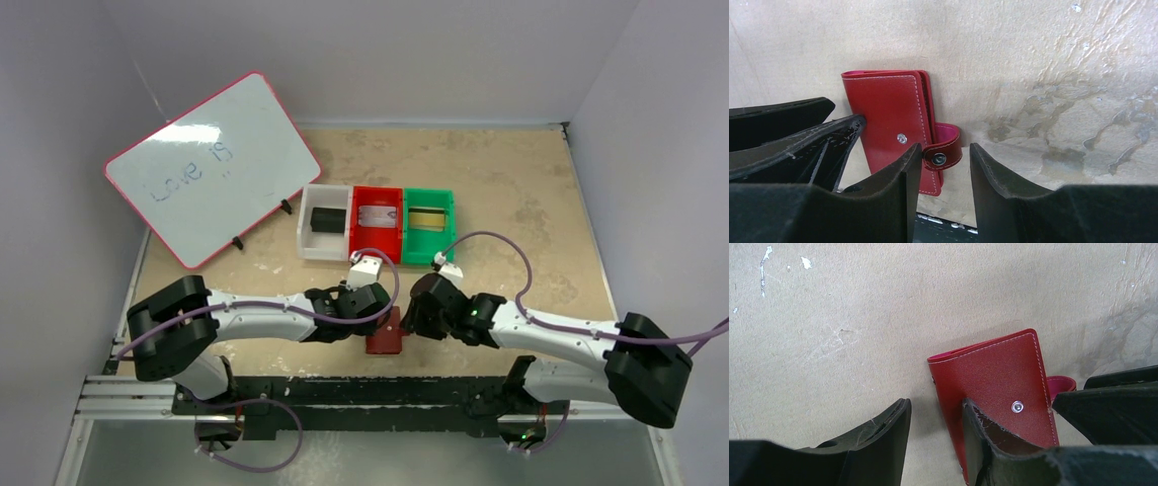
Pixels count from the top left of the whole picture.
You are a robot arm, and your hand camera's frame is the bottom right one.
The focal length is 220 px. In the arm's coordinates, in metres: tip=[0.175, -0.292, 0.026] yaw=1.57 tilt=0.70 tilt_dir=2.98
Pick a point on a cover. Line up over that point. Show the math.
Cover: pixel (997, 375)
Where the gripper would land: (933, 397)
Error right in the picture ≈ 0.043 m
Error up in the picture ≈ 0.019 m
Picture right, in the arm's axes = (cos(yaw), sin(yaw)) = (cos(1.57), sin(1.57)) = (0.001, 1.000)
Picture up, in the arm's axes = (-sin(yaw), cos(yaw)) = (-1.000, 0.001)
Move = error right · picture right + error up · picture up = 0.043 · (0.001, 1.000) + 0.019 · (-1.000, 0.001) = (-0.019, 0.043) m
Target = tip + move = (0.175, -0.292) + (-0.019, 0.043) = (0.156, -0.249) m
Length of the move = √((-0.019)² + 0.043²) = 0.047 m
Lined up already (within 0.02 m)? 0.047 ≥ 0.02, so no
